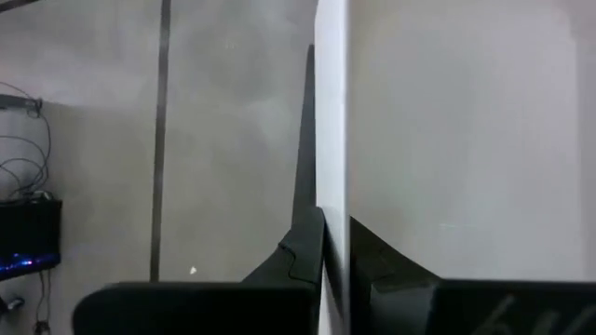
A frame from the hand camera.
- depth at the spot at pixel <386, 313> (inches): 2.0
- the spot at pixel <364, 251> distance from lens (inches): 2.8
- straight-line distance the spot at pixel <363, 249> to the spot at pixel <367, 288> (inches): 0.5
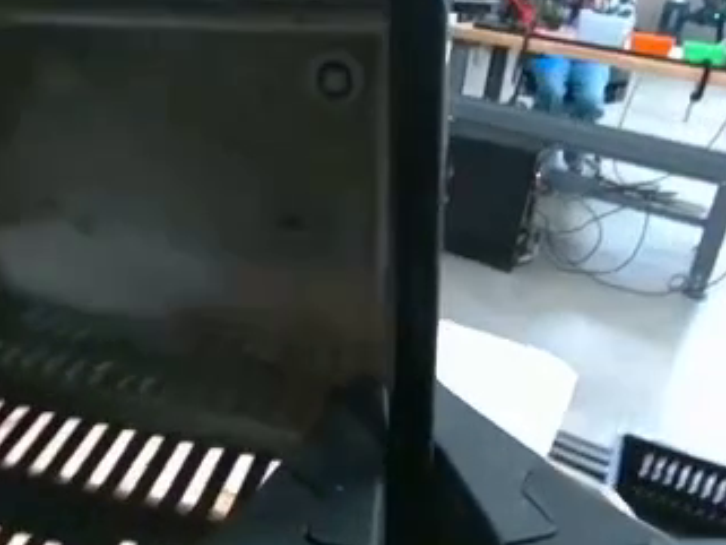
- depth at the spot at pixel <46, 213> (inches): 6.6
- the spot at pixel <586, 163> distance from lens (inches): 149.0
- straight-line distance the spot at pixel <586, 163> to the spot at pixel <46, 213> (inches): 151.6
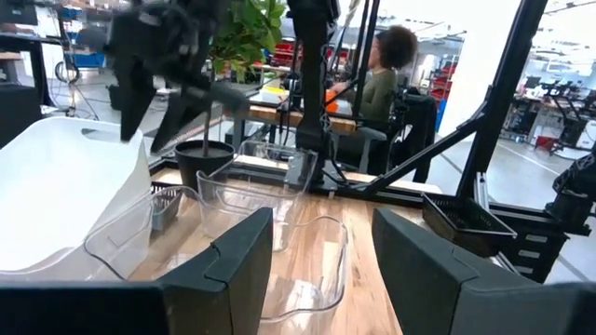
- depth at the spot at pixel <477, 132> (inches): 25.8
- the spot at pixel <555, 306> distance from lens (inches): 1.6
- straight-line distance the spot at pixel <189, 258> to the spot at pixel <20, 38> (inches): 163.6
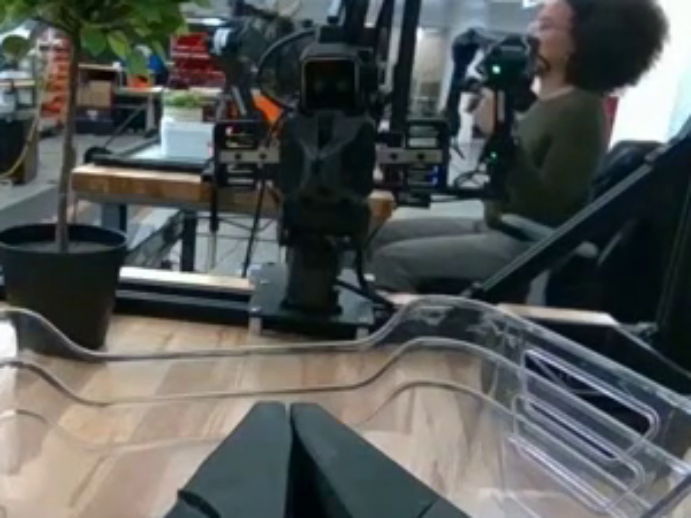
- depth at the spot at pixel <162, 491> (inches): 17.9
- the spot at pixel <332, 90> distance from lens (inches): 29.2
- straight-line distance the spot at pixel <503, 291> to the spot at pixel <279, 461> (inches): 28.5
